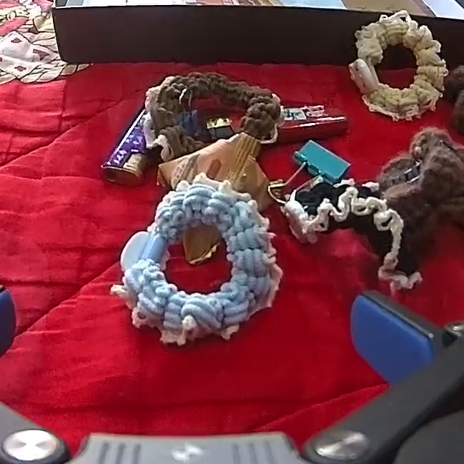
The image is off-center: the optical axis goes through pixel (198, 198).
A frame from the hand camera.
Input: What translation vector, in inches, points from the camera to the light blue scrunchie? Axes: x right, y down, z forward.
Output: [-0.1, 2.1, 7.4]
